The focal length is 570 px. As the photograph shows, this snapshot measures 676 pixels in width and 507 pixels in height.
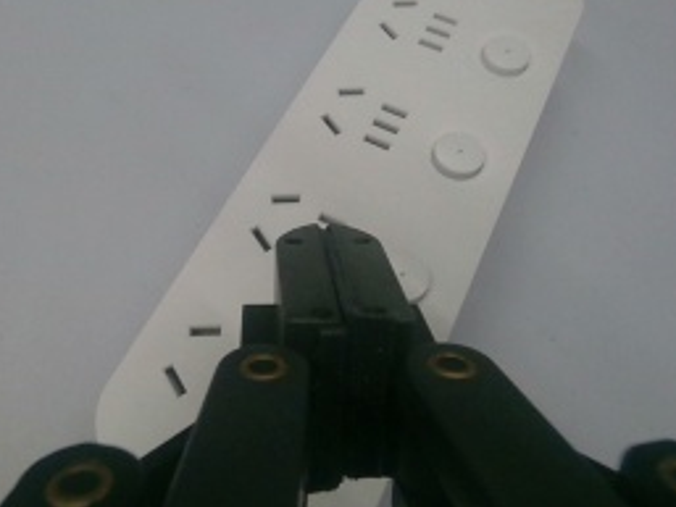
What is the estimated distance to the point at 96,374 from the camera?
0.16 metres

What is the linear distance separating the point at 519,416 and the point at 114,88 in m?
0.19

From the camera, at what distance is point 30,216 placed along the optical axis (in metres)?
0.18

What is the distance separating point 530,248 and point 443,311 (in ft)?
0.20

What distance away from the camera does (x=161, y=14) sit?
0.22 metres

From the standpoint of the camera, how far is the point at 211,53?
0.21 m

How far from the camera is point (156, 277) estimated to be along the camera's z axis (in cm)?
17.3

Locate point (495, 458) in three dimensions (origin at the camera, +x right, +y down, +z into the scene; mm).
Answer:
(15, 20, 58)

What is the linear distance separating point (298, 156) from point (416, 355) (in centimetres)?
9.7

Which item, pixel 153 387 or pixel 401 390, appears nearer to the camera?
pixel 401 390

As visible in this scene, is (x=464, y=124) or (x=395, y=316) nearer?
(x=395, y=316)

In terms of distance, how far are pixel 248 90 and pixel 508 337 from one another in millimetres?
122

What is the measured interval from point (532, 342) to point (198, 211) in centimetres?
11.0

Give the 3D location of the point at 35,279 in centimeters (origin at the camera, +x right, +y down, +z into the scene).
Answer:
(-9.4, 0.8, 16.7)

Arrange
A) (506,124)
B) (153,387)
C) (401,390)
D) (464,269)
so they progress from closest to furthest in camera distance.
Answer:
(401,390), (153,387), (464,269), (506,124)

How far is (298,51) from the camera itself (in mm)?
217

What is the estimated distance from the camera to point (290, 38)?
219 mm

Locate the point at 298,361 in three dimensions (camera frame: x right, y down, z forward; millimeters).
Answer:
(-5, 13, 70)

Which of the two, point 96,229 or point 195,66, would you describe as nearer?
point 96,229

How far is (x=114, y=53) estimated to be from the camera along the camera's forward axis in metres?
0.21

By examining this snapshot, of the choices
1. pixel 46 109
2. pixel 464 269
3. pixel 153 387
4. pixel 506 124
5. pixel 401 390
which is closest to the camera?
pixel 401 390

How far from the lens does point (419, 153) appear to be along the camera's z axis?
0.16 metres

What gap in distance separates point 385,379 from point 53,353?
0.401ft
